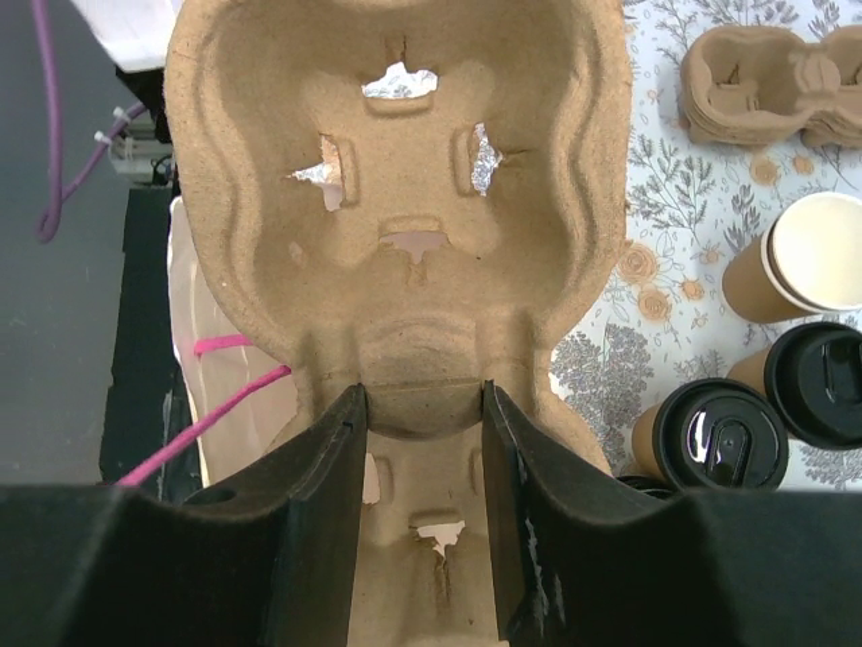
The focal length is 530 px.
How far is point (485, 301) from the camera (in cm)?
14.4
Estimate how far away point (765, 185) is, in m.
0.498
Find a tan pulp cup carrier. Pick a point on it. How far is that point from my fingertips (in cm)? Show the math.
Where the fingertips would meet: at (426, 397), depth ≈ 14.9 cm
Tan pulp cup carrier: at (758, 84), depth ≈ 49.3 cm
Forward = object depth − fingertip depth = 49.3 − 14.9 = 34.4 cm
Right of the fingertips ≈ 31.0 cm
Down from the fingertips ≈ -25.0 cm
Straight-line distance = √(forward² + right² + down²) = √(34.4² + 31.0² + (-25.0)²) = 52.6 cm
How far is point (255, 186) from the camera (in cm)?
12.5
